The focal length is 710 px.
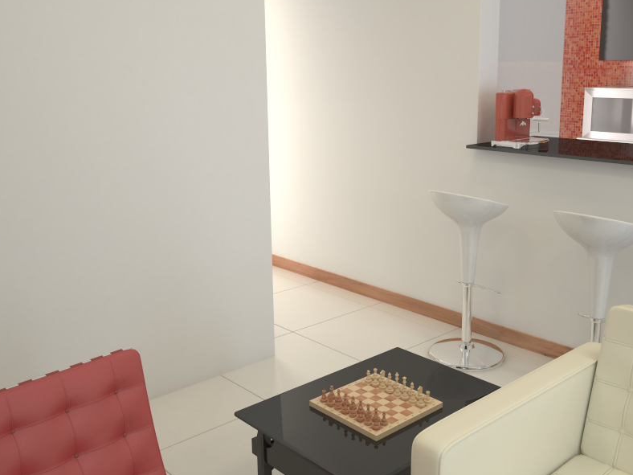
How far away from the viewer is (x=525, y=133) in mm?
4221

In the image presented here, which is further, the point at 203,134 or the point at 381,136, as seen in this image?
the point at 381,136

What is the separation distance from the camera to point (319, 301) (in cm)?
520

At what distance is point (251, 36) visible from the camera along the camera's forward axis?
148 inches

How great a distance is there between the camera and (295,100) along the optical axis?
5.55 metres

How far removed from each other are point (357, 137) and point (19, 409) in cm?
345

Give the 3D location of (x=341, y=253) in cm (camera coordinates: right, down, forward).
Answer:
(19, 12, 544)

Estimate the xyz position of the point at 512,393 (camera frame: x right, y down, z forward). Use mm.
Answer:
(583, 462, 2119)

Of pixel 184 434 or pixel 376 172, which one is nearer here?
pixel 184 434

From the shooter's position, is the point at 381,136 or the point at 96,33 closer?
the point at 96,33

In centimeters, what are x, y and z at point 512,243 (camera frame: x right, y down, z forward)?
(117, 4, 424)

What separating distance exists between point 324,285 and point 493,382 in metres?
1.96

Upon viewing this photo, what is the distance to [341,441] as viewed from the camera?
8.23 feet

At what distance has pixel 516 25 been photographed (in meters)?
4.66

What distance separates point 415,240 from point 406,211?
208mm

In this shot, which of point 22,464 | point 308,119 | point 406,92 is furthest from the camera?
point 308,119

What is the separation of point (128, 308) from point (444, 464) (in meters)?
2.15

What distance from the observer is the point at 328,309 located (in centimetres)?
503

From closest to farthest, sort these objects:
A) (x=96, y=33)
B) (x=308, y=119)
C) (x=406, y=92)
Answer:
(x=96, y=33) < (x=406, y=92) < (x=308, y=119)

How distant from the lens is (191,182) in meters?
3.69

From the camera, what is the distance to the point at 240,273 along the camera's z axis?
13.1 feet

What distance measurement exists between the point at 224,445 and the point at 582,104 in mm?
5331

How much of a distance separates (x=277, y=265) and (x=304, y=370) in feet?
6.84
